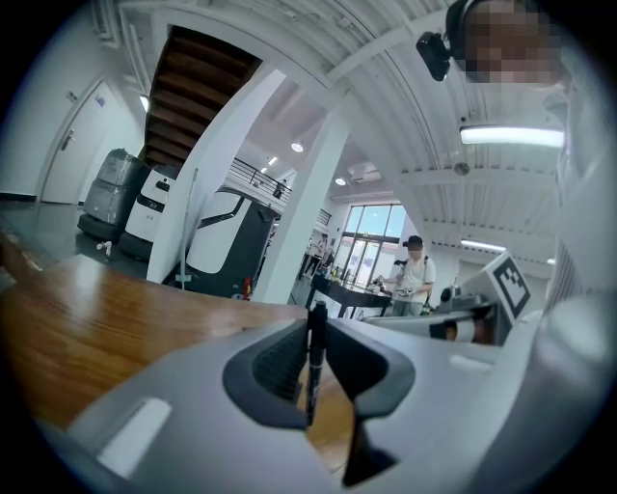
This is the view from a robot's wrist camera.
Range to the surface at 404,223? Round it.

The camera sees the surface at 404,223 at a depth of 495 cm.

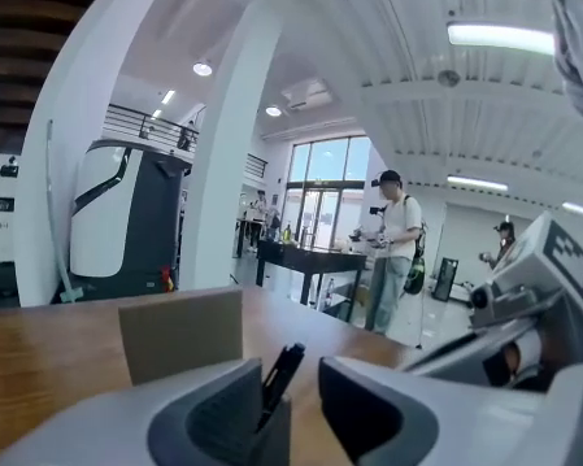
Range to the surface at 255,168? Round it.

The camera sees the surface at 255,168 at a depth of 712 cm.

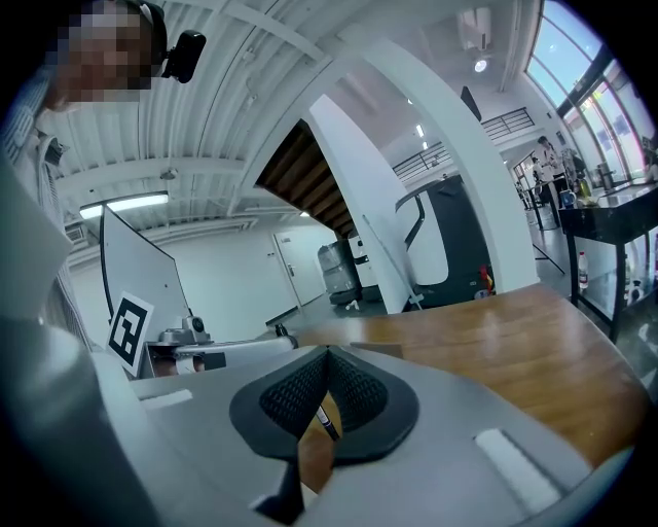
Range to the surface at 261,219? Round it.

The camera sees the surface at 261,219 at a depth of 354 cm.

